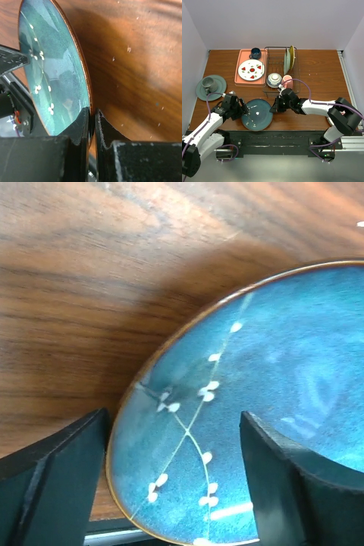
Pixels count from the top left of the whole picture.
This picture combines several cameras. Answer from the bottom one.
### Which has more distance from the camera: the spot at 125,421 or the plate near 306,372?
The plate near 306,372 is the farther one.

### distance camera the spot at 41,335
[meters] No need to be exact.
Approximately 0.13m.

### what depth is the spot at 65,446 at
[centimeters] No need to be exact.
It's roughly 10cm from the lens.

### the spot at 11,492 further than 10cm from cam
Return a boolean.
False

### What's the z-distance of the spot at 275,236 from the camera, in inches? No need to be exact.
Depth: 6in.

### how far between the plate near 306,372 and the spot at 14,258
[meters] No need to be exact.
Best guess: 0.16m.

